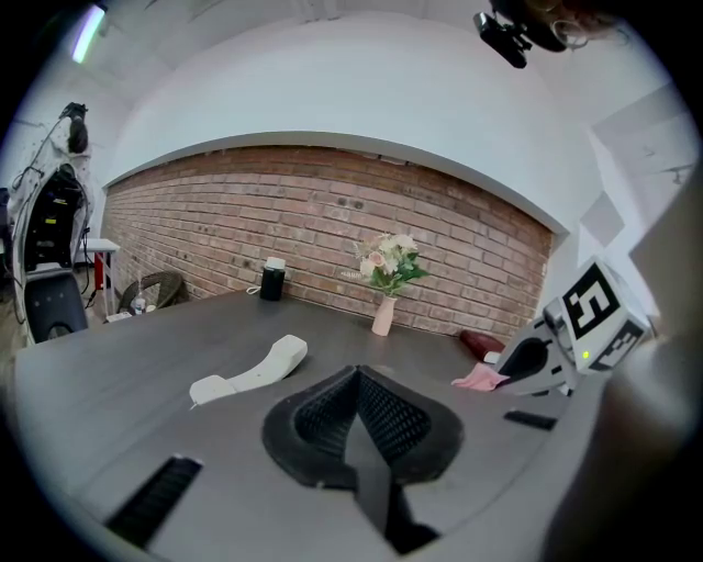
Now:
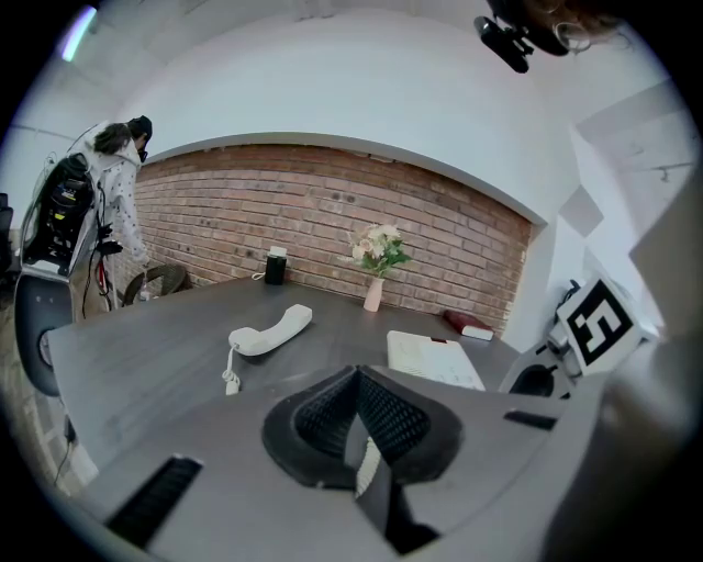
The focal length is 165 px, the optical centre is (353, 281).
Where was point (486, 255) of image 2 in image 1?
[507, 268]
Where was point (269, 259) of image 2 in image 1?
[265, 272]
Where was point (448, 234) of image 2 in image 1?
[467, 245]
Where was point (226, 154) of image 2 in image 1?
[227, 157]
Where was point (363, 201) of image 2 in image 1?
[372, 207]
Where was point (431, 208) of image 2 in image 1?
[448, 215]
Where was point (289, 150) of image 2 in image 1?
[292, 153]
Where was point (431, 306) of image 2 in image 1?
[447, 326]
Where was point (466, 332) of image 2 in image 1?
[488, 359]
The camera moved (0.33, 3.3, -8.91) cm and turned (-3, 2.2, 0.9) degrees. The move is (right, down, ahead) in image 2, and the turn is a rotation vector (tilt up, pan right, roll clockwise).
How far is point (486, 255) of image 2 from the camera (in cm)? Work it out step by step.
Match in image 1: (507, 268)
Lens distortion: too large to triangulate
Depth by eye ≈ 73.4 cm
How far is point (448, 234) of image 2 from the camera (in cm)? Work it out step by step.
Match in image 1: (467, 245)
Lens distortion: too large to triangulate
Depth by eye ≈ 72.9 cm
